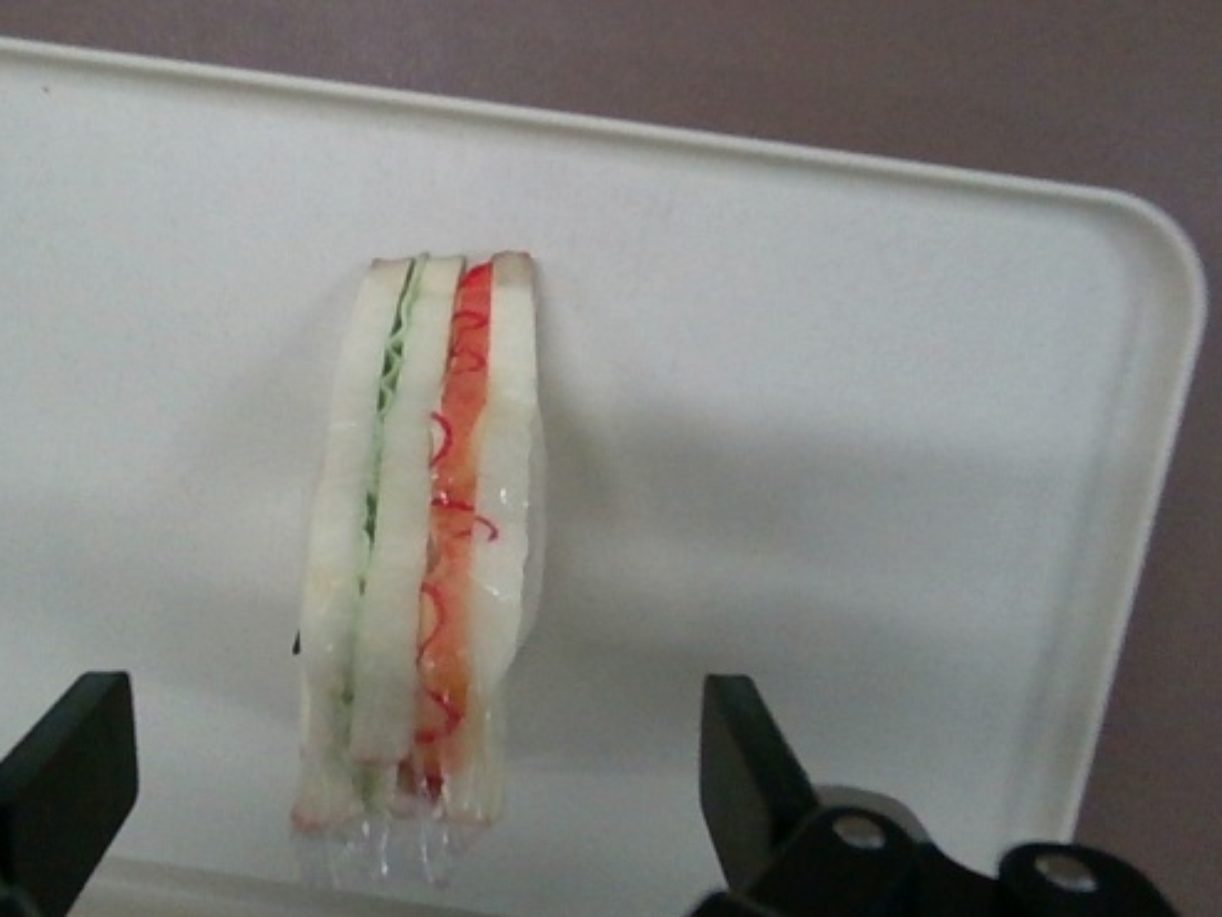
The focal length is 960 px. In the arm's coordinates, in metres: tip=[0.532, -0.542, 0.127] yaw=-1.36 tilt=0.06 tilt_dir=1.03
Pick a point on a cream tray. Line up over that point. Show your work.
Cream tray: at (866, 417)
Where the gripper would land: (446, 607)
Offset right in the image: about 0.114 m
Offset up in the image: about 0.025 m
Image right, in the arm's axes = (cos(yaw), sin(yaw)) = (cos(-1.36), sin(-1.36)) = (0.209, -0.978)
Image up, in the arm's axes = (-sin(yaw), cos(yaw)) = (0.978, 0.209)
Move = offset right * image right + offset up * image up = 0.114 * (0.209, -0.978) + 0.025 * (0.978, 0.209) = (0.048, -0.106) m
Goal = tip + move = (0.532, -0.542) + (0.048, -0.106) = (0.580, -0.648) m
Length of the move = sqrt(0.048^2 + (-0.106)^2) = 0.116 m
Lined up before the move (within 0.02 m)? 0.116 >= 0.02, so no
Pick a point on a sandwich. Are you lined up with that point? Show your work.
Sandwich: at (420, 568)
Where the gripper would land: (446, 607)
Offset right in the image: about -0.006 m
Offset up in the image: about 0.006 m
Image right, in the arm's axes = (cos(yaw), sin(yaw)) = (cos(-1.36), sin(-1.36)) = (0.209, -0.978)
Image up, in the arm's axes = (-sin(yaw), cos(yaw)) = (0.978, 0.209)
Move = offset right * image right + offset up * image up = -0.006 * (0.209, -0.978) + 0.006 * (0.978, 0.209) = (0.005, 0.007) m
Goal = tip + move = (0.532, -0.542) + (0.005, 0.007) = (0.537, -0.535) m
Length of the move = sqrt(0.005^2 + 0.007^2) = 0.009 m
Lined up (within 0.02 m)? 0.009 < 0.02, so yes
